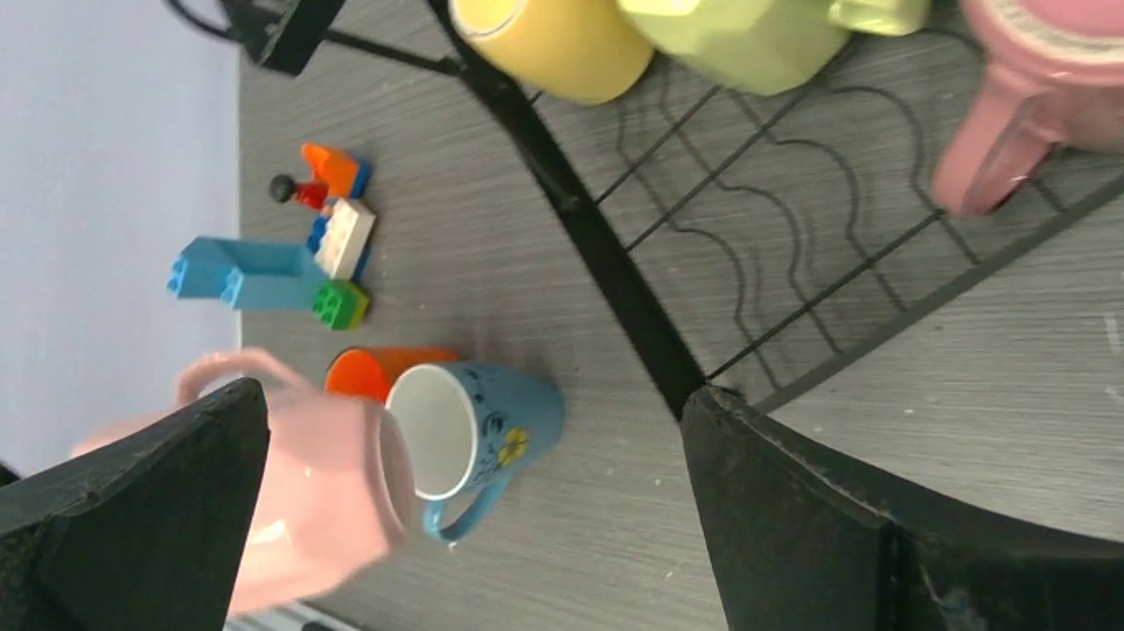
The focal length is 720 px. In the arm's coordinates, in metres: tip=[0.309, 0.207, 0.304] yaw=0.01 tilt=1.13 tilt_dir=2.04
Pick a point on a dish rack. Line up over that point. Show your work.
Dish rack: pixel (770, 246)
Where the gripper would land: (870, 381)
Gap right in the image: about -0.041 m
Gap up in the image: about 0.071 m
Image right, in the arm's axes = (cos(yaw), sin(yaw)) = (cos(0.01), sin(0.01)) = (1.000, 0.010)
Image up, in the arm's axes = (-sin(yaw), cos(yaw)) = (-0.010, 1.000)
Move = gap right * image right + gap up * image up = -0.041 * (1.000, 0.010) + 0.071 * (-0.010, 1.000) = (-0.042, 0.071) m
New position = tip + move = (0.309, 0.207) + (-0.042, 0.071) = (0.267, 0.278) m
Distance to move = sqrt((-0.042)^2 + 0.071^2) = 0.082 m
Lined up before moving (within 0.02 m)? 0.082 >= 0.02, so no
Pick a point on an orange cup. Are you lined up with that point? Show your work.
Orange cup: pixel (366, 366)
Where the gripper would land: (870, 381)
Gap right in the image: about -0.308 m
Gap up in the image: about 0.008 m
Image right, in the arm's axes = (cos(yaw), sin(yaw)) = (cos(0.01), sin(0.01)) = (1.000, 0.010)
Image up, in the arm's axes = (-sin(yaw), cos(yaw)) = (-0.010, 1.000)
Move = gap right * image right + gap up * image up = -0.308 * (1.000, 0.010) + 0.008 * (-0.010, 1.000) = (-0.308, 0.005) m
New position = tip + move = (0.309, 0.207) + (-0.308, 0.005) = (0.001, 0.212) m
Distance to move = sqrt((-0.308)^2 + 0.005^2) = 0.308 m
Lined up (within 0.02 m)? 0.308 >= 0.02, so no
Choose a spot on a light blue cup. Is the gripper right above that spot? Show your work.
Light blue cup: pixel (478, 414)
Where the gripper would land: (870, 381)
Gap right in the image: about -0.178 m
Gap up in the image: about -0.019 m
Image right, in the arm's axes = (cos(yaw), sin(yaw)) = (cos(0.01), sin(0.01)) = (1.000, 0.010)
Image up, in the arm's axes = (-sin(yaw), cos(yaw)) = (-0.010, 1.000)
Move = gap right * image right + gap up * image up = -0.178 * (1.000, 0.010) + (-0.019) * (-0.010, 1.000) = (-0.178, -0.021) m
New position = tip + move = (0.309, 0.207) + (-0.178, -0.021) = (0.131, 0.186) m
Distance to move = sqrt((-0.178)^2 + (-0.021)^2) = 0.179 m
Lined up (within 0.02 m)? 0.179 >= 0.02, so no
